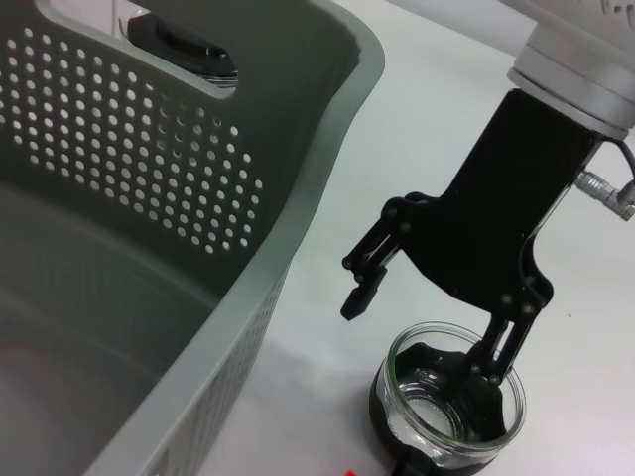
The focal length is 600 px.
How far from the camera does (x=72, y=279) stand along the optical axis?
0.354 meters

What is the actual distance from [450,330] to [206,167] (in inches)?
6.30

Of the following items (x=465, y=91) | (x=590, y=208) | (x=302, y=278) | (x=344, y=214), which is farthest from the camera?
(x=465, y=91)

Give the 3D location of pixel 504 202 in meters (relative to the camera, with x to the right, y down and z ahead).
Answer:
(0.077, -0.016, 0.240)

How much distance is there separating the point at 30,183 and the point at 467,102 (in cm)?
44.4

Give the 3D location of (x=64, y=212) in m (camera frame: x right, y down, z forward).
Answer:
(-0.154, -0.019, 0.383)

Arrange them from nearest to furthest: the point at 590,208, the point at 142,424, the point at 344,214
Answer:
the point at 142,424
the point at 344,214
the point at 590,208

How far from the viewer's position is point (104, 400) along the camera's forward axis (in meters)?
0.309

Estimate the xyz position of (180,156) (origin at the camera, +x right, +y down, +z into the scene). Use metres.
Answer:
(-0.070, -0.046, 0.326)

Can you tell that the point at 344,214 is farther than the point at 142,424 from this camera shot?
Yes

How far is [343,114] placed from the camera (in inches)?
7.69

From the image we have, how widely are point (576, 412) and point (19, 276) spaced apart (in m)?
0.344

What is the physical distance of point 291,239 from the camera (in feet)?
0.644

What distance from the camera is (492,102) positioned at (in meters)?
0.656

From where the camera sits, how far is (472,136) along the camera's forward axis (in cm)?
59.4

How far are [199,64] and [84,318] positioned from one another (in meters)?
0.157

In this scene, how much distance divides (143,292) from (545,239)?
32.7cm

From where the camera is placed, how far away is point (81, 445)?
0.951 feet

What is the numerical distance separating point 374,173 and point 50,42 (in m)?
0.275

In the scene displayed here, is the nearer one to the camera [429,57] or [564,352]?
[564,352]

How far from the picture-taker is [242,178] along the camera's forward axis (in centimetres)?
31.1

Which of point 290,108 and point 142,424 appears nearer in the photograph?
point 142,424

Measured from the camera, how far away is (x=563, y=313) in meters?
0.443
